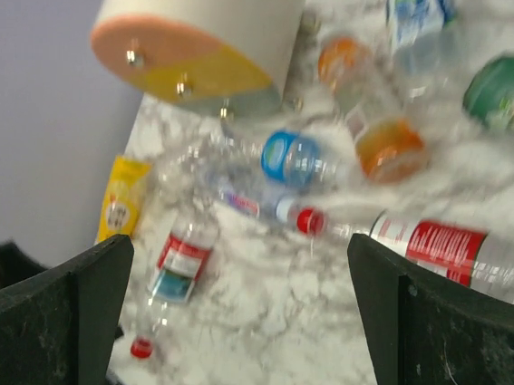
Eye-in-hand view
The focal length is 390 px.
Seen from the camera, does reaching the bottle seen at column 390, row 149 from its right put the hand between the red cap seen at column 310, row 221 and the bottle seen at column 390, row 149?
no
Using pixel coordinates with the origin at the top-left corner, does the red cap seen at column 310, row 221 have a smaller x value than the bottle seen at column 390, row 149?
yes
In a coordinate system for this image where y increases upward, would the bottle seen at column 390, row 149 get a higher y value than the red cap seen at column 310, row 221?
yes
